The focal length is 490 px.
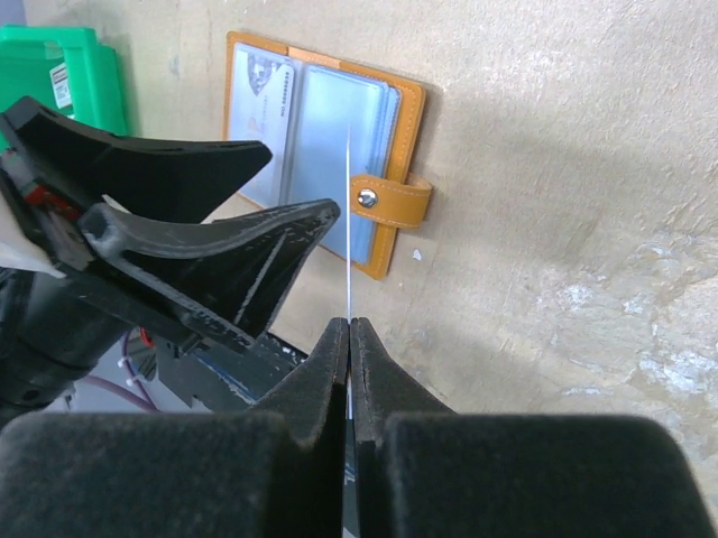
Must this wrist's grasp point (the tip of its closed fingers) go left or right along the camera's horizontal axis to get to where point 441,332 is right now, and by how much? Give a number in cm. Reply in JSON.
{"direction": "right", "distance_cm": 4.6}

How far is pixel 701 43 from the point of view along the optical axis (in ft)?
0.515

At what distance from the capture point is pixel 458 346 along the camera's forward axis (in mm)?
249

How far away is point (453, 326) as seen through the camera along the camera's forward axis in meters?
0.248

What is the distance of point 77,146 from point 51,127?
0.013 metres

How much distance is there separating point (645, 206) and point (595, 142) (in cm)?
3.0

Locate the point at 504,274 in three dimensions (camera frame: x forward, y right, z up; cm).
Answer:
(22.3, 6.6, -0.2)

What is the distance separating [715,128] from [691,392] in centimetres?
9.5

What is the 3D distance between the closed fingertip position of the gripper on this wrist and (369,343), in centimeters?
3.3

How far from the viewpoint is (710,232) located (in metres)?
0.166

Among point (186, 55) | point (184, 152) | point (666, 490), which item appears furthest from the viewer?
point (186, 55)

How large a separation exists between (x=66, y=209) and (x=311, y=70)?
143mm

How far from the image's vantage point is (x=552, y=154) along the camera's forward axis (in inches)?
7.73

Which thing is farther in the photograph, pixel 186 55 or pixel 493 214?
pixel 186 55

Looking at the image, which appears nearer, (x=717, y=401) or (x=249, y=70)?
(x=717, y=401)

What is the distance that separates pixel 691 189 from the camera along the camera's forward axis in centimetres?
16.7

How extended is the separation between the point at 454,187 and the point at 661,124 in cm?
8.6

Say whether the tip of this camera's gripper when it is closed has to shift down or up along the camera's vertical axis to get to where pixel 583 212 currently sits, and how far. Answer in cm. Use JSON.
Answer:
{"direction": "up", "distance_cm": 4.0}

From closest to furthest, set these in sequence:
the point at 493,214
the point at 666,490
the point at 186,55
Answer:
1. the point at 666,490
2. the point at 493,214
3. the point at 186,55

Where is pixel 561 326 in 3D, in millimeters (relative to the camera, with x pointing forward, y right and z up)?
(210, 87, -25)

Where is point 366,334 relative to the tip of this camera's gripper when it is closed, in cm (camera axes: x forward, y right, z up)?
(-2.4, 0.5, 0.1)

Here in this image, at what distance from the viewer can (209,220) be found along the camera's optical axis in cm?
36.7

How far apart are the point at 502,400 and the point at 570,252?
0.083 metres

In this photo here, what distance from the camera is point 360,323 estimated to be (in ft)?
0.444

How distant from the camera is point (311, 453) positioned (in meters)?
0.042

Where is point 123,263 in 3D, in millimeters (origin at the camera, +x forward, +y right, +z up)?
(160, -78, 2)

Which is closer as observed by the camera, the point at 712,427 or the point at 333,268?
the point at 712,427
